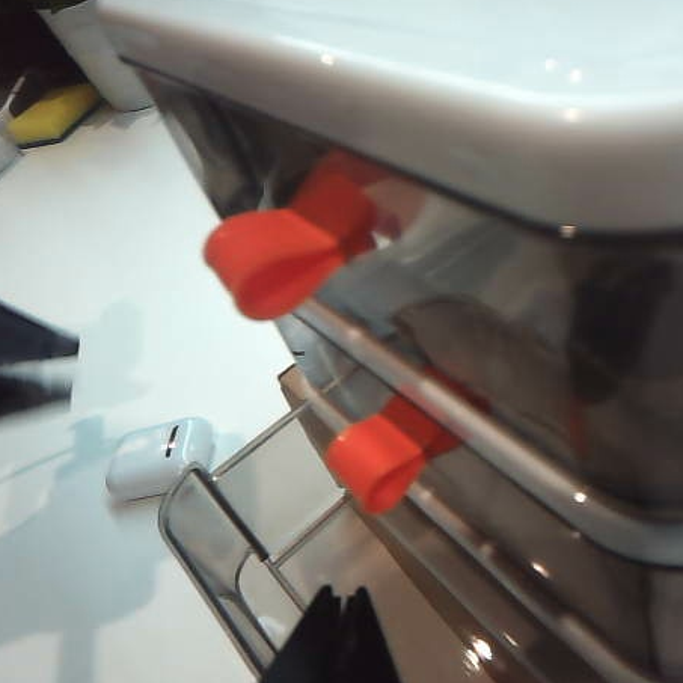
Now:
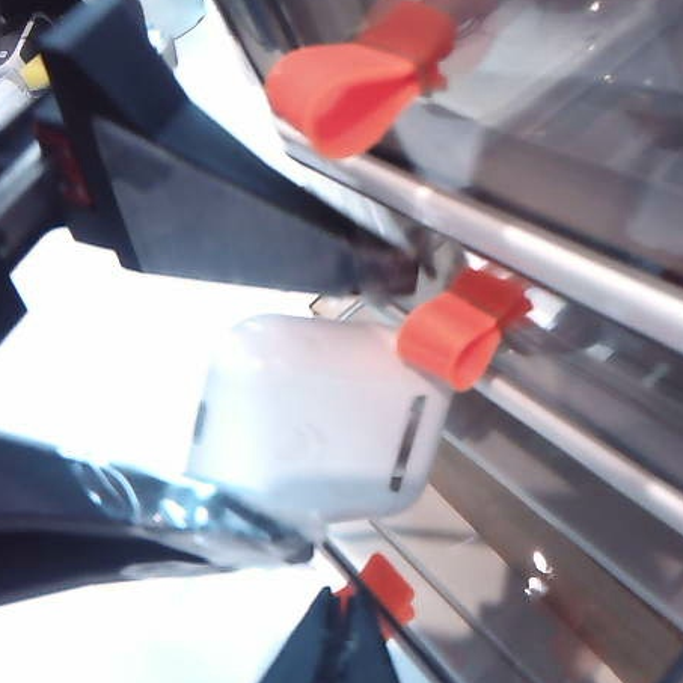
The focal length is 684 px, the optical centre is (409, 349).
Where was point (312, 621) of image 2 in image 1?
on the gripper
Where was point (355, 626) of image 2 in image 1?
on the gripper
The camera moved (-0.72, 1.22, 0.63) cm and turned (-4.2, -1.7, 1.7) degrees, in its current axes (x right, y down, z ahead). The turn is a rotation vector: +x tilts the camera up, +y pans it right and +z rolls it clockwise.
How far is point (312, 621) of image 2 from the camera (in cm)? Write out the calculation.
Same point in image 1: it moves with the camera, so can't triangulate
Estimated depth ≈ 8.8 cm
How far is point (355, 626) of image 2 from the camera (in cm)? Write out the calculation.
Same point in image 1: it moves with the camera, so can't triangulate
Estimated depth ≈ 8.8 cm
